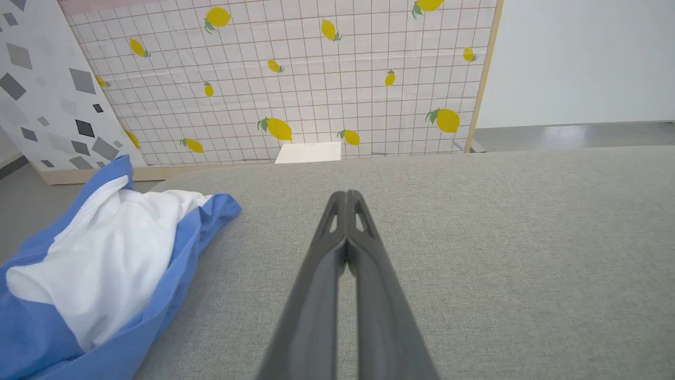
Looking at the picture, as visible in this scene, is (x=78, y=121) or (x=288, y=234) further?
(x=78, y=121)

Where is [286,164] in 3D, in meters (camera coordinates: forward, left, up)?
(0.454, 0.085, 0.028)

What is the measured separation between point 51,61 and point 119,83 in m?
0.22

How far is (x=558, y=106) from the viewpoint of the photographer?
104.1cm

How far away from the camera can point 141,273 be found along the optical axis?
20.0cm

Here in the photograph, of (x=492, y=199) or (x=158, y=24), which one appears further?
(x=158, y=24)

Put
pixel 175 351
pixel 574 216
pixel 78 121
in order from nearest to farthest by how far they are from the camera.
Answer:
pixel 175 351 → pixel 574 216 → pixel 78 121

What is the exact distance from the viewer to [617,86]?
38.44 inches

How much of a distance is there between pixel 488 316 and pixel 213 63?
0.93 metres

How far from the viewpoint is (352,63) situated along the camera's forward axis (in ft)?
2.64

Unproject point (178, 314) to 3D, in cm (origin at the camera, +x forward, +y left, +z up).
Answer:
(23.9, 14.7, -12.6)

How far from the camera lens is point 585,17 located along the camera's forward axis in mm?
846

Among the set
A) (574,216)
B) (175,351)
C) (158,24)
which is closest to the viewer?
(175,351)

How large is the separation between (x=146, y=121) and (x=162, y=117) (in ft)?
0.22

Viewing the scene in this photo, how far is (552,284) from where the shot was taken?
225mm

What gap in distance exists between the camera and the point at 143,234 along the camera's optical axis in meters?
0.22

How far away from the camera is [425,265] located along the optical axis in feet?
0.83

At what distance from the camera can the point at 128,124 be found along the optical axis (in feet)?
3.12

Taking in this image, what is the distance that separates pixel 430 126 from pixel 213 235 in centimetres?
82.2

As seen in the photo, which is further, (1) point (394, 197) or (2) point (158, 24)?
(2) point (158, 24)

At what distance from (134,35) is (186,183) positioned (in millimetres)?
653

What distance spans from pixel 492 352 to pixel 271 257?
8.43 inches

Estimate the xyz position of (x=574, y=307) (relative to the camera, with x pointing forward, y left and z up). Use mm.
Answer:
(206, -200, -107)
